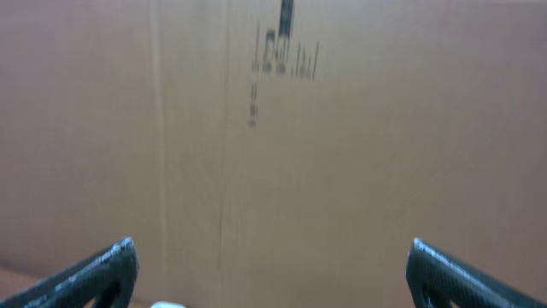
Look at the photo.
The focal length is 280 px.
how far is the point at (306, 16) from the point at (303, 273) in real life
Use mm.

about 501 mm

What depth does the camera see the point at (526, 38) at? Use mm.

about 394 mm

How far apart are the point at (130, 169) and the point at (277, 68) in real space, point to point? Use mm.

about 395 mm

